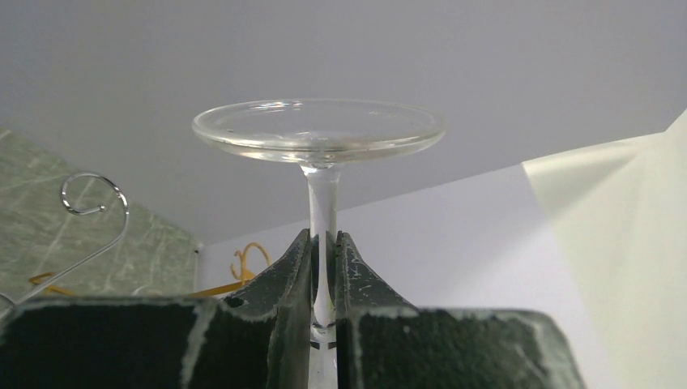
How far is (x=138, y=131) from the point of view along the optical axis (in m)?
0.590

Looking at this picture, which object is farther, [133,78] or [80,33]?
[133,78]

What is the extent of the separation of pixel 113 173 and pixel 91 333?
0.759 metres

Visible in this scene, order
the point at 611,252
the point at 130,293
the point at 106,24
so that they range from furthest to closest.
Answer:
1. the point at 611,252
2. the point at 130,293
3. the point at 106,24

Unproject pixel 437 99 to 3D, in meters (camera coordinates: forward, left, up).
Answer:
(0.638, -0.173, 0.178)

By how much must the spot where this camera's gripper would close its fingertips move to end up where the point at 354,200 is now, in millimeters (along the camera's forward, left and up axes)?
(760, -37, 8)

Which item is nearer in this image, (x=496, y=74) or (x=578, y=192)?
(x=496, y=74)

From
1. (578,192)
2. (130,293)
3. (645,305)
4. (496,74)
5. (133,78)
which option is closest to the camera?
(133,78)

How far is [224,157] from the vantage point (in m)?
0.684

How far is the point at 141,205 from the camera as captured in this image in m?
0.768

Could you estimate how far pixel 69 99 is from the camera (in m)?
0.510

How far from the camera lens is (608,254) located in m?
0.795

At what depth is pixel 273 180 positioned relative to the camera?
0.776 meters

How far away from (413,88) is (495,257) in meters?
0.446

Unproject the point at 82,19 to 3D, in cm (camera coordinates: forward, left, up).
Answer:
(42.1, 31.7, 21.7)

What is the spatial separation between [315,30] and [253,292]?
479mm

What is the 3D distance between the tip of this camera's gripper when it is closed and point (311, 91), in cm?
47.1

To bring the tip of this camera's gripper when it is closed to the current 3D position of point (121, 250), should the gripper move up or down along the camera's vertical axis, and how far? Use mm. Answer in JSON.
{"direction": "down", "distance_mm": 87}

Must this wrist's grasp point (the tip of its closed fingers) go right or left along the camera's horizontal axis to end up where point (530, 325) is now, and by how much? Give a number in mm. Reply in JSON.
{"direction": "right", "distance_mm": 24}

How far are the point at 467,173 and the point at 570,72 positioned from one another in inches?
12.45

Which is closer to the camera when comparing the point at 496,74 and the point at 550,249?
the point at 496,74

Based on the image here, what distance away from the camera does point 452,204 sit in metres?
0.879

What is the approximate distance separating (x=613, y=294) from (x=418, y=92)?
0.626m

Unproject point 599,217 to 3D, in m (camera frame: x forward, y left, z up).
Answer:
(0.831, -0.618, -0.050)

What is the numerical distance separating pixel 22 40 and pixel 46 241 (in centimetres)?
29.2

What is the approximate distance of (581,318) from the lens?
71.9 centimetres

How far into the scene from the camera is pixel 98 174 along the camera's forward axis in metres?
0.659
